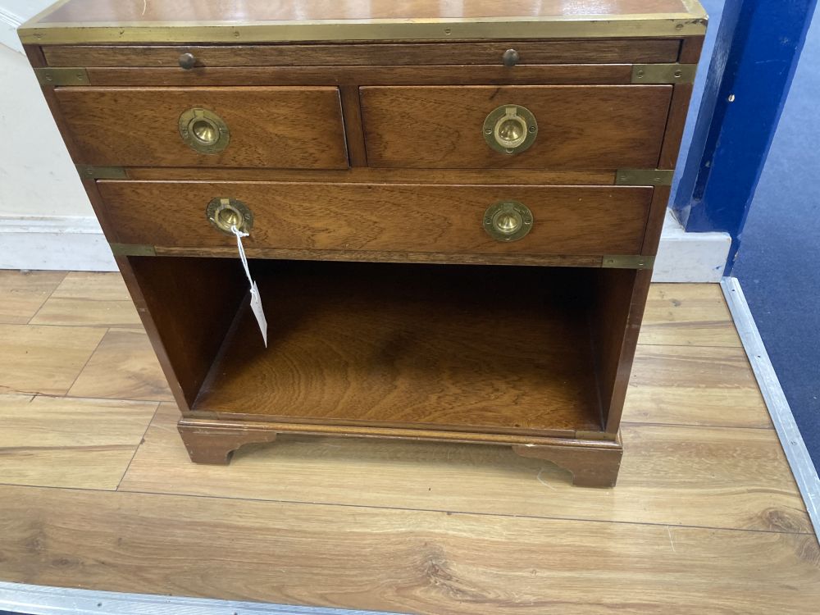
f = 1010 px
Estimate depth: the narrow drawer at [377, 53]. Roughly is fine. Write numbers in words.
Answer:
nine hundred ten millimetres
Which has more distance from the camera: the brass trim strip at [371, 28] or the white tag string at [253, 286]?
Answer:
the white tag string
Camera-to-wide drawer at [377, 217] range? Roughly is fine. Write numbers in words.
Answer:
one thousand six millimetres
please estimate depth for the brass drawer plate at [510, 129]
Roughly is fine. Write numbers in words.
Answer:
nine hundred thirty-nine millimetres
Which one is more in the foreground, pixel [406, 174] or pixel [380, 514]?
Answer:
pixel [406, 174]
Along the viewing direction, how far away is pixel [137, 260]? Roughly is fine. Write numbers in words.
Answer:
one thousand eighty-one millimetres
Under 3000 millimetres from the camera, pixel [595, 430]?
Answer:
yes
